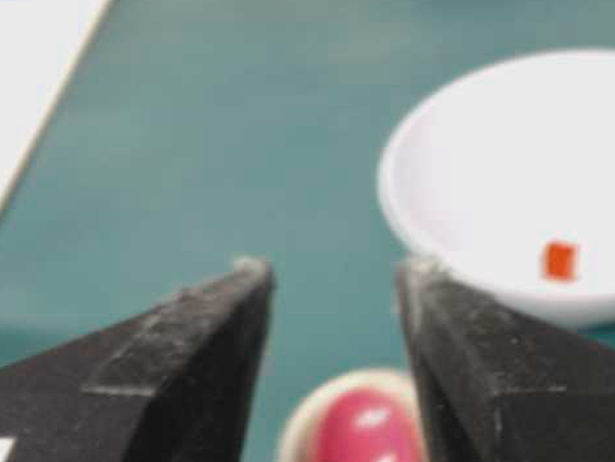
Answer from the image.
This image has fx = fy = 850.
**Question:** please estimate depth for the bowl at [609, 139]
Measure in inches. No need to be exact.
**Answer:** 16

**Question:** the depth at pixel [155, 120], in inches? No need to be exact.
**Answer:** 22

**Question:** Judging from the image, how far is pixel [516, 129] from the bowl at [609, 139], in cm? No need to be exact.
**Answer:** 5

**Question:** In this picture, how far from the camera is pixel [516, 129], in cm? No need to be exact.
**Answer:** 41

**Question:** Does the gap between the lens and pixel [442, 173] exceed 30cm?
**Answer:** yes

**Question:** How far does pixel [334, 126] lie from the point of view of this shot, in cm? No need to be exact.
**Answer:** 51

